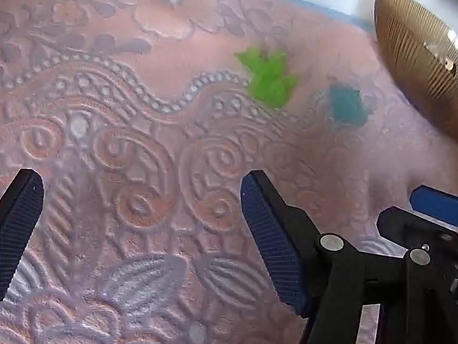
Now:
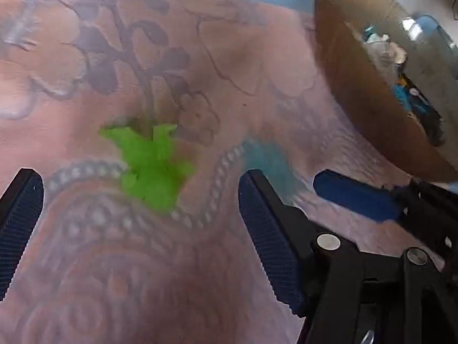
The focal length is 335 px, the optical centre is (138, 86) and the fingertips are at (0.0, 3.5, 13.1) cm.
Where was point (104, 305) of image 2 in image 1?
[240, 154]
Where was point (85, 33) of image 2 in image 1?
[221, 6]
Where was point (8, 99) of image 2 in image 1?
[175, 28]
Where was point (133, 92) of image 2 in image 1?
[254, 40]
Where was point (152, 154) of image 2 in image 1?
[269, 72]
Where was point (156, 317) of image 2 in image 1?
[276, 171]
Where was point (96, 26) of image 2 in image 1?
[227, 4]
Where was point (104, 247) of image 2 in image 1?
[239, 120]
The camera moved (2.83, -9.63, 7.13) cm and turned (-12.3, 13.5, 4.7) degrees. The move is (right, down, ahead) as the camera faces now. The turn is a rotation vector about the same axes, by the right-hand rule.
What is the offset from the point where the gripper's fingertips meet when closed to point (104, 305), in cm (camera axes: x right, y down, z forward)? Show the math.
Match in image 1: (240, 154)
Lens distortion: too large to triangulate
Estimated depth ~ 11.6 cm
Right of the camera ~ -1.4 cm
Down from the camera ~ 9.0 cm
From the fingertips = (right, down, depth) - fingertips = (-1.4, 9.0, 11.6) - (0.0, 3.5, 13.1) = (-1.4, 5.5, -1.5) cm
Is that point where the fingertips would close? no
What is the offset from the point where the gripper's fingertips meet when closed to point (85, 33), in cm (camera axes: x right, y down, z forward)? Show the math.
Match in image 1: (221, 6)
Lens distortion: small
Without the rotation = (221, 6) rotated by (12.3, -13.5, -4.7) degrees = (133, -76)
Parallax in y = -76 - 33 = -109 px
Pixels from centre = -76 - 86 = -162 px
Depth = (focal length * move down - pixels from centre * move ahead) / parallax = (335 * (-9.63) - (-162) * 7.13) / (-109) = (-3226.05 - (-1155.06)) / (-109) = -2070.99 / (-109) = 19.0 cm
Right of the camera = (x - centre x) * depth / focal length = (85 - 138) * 19.0 / 335 = -3.0 cm
Down from the camera = (y - centre y) * depth / focal length = (33 - 86) * 19.0 / 335 = -3.0 cm
From the fingertips = (right, down, depth) - fingertips = (-3.0, -3.0, 19.0) - (0.0, 3.5, 13.1) = (-3.0, -6.5, 5.9) cm
Is that point where the fingertips would close? no
